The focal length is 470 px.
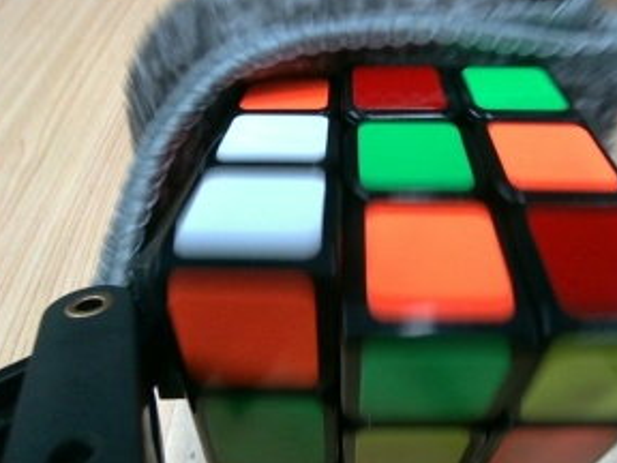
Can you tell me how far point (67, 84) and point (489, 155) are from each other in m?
0.29

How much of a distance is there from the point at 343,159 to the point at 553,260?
1.42 inches

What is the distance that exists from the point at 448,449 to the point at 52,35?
0.36m

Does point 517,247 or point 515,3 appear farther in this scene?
point 515,3

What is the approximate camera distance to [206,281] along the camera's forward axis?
0.06 m

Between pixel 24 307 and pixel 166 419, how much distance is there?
0.09 m

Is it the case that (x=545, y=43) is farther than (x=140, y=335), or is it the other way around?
(x=545, y=43)

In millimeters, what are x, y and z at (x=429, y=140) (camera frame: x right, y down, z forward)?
(21, -16, 79)

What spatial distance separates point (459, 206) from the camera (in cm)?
6.9

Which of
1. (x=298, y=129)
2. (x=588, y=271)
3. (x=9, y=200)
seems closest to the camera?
(x=588, y=271)

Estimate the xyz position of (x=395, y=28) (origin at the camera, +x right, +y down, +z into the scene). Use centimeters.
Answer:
(1.7, -4.0, 9.1)

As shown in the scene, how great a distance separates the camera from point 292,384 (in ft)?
0.23

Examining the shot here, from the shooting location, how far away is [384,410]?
6.8 centimetres

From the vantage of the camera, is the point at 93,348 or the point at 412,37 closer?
the point at 93,348

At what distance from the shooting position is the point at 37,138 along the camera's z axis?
0.909 feet

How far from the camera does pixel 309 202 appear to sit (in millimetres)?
69

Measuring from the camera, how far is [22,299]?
221 millimetres

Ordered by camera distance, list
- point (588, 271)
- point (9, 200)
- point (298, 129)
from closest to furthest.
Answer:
point (588, 271), point (298, 129), point (9, 200)

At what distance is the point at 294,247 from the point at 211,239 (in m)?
0.01

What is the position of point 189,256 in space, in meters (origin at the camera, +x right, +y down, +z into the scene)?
(-0.015, 0.003, 0.063)

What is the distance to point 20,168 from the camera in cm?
26.8

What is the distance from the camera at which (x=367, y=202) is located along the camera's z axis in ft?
0.23

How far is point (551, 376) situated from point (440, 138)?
42mm
